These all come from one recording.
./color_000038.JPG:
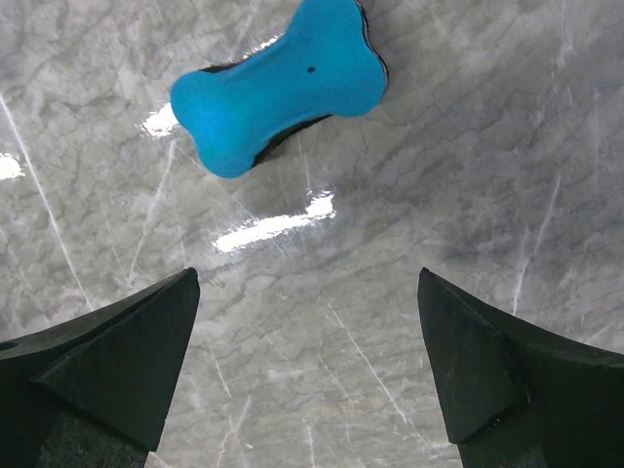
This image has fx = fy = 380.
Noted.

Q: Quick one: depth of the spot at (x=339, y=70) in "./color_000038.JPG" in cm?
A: Its depth is about 12 cm.
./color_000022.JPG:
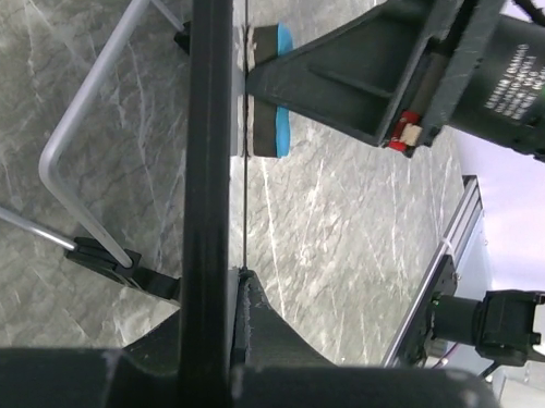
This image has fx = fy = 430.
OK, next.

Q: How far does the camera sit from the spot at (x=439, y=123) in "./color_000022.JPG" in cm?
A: It's 20 cm away.
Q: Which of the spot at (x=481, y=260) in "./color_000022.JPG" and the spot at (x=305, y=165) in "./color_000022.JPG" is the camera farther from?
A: the spot at (x=481, y=260) in "./color_000022.JPG"
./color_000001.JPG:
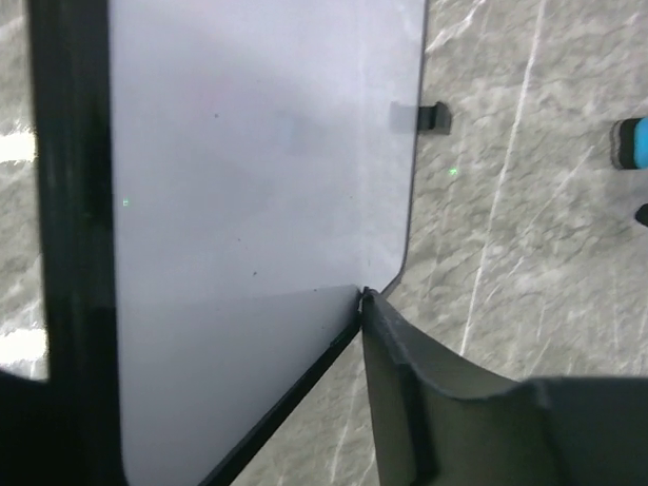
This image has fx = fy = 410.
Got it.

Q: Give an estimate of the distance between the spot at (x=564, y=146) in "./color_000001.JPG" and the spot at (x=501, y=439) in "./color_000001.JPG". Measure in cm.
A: Somewhere around 32 cm.
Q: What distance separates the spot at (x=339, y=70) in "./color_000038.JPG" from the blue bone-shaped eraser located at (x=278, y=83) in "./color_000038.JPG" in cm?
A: 2 cm or so.
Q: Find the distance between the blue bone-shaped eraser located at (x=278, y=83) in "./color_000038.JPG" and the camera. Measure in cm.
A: Somewhere near 12 cm.
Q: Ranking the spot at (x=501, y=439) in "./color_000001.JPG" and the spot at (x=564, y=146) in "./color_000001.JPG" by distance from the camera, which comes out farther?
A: The spot at (x=564, y=146) in "./color_000001.JPG" is further away.
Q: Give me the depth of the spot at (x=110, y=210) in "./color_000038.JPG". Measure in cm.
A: I'd say 19 cm.
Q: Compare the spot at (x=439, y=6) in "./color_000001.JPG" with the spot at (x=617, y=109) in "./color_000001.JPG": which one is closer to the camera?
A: I'd say the spot at (x=439, y=6) in "./color_000001.JPG".
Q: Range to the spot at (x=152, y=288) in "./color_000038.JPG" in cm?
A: Approximately 12 cm.
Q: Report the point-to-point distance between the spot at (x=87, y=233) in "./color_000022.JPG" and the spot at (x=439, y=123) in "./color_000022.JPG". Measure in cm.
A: It comes to 19 cm.
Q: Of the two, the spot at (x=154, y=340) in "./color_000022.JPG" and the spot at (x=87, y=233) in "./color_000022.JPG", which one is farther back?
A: The spot at (x=87, y=233) in "./color_000022.JPG" is the more distant one.
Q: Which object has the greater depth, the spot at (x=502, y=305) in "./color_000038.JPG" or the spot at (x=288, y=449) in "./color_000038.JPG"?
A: The spot at (x=288, y=449) in "./color_000038.JPG" is deeper.
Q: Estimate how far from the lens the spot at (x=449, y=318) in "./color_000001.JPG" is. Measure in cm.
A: 29 cm, roughly.
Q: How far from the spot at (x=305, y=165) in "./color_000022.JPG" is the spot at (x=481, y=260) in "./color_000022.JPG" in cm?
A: It comes to 58 cm.
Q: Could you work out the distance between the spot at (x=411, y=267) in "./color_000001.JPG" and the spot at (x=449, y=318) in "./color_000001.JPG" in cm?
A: Estimated: 5 cm.
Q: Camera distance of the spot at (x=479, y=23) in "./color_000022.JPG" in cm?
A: It's about 19 cm away.
